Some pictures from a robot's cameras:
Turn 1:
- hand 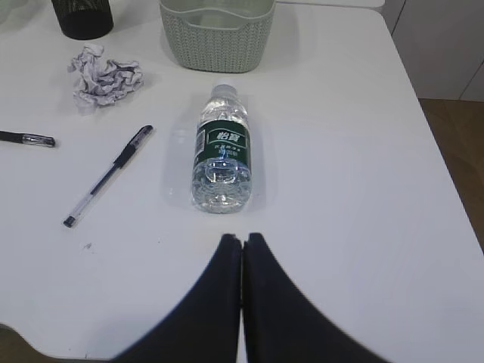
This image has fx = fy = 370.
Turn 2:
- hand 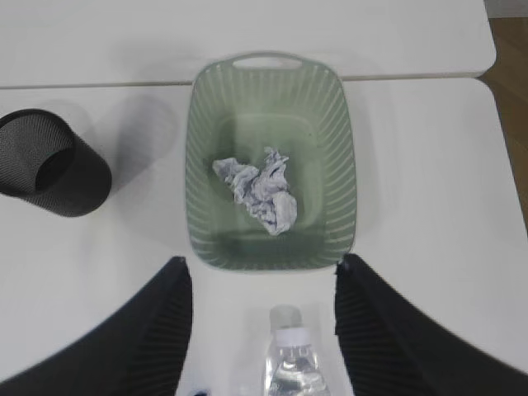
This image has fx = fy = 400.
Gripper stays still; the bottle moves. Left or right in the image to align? left
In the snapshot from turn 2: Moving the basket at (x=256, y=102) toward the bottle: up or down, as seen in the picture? down
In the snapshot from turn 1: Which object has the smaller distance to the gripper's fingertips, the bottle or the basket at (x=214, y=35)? the bottle
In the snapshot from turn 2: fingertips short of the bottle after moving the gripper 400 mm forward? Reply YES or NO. NO
